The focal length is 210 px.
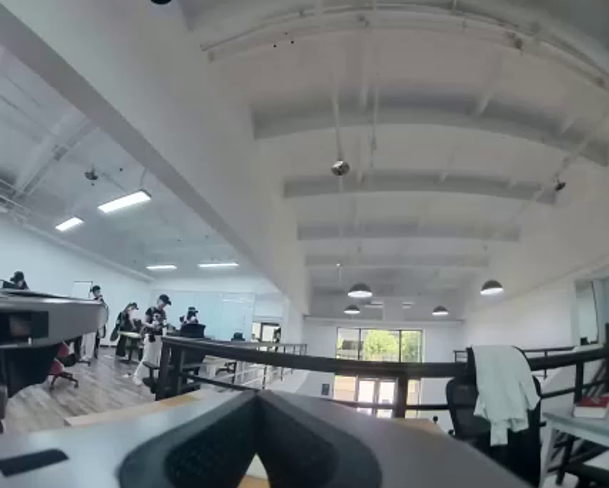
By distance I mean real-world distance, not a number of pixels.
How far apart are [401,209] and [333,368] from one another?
4.177 meters

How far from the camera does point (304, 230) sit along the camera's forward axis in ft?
17.544

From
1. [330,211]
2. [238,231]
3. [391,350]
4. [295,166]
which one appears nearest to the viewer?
[238,231]

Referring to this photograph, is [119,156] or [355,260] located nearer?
[119,156]

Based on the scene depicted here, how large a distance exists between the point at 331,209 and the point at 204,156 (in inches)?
126.97

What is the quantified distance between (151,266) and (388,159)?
653.1cm

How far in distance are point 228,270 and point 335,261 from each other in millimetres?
3161

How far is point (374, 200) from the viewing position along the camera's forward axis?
4322mm

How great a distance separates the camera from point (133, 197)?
263.9 cm

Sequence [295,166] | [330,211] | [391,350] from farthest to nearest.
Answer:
[391,350] > [330,211] > [295,166]

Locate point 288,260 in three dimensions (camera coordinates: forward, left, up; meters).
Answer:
(4.668, 0.333, -0.349)

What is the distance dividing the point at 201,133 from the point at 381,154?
2669 mm

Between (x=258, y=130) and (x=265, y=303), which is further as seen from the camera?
(x=265, y=303)

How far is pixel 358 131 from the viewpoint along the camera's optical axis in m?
2.953

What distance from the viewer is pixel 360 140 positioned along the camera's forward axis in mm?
3094

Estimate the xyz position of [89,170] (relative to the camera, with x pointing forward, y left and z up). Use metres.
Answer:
(2.057, 2.865, 1.204)

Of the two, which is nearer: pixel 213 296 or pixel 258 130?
pixel 258 130

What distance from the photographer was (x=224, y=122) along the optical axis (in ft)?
6.835

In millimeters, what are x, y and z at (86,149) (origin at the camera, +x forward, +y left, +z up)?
(2358, 3405, 1799)

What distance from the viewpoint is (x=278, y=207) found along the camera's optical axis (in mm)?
3969

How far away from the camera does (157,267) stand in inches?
217.26

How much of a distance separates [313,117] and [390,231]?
3.301 m

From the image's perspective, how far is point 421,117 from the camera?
2506 mm
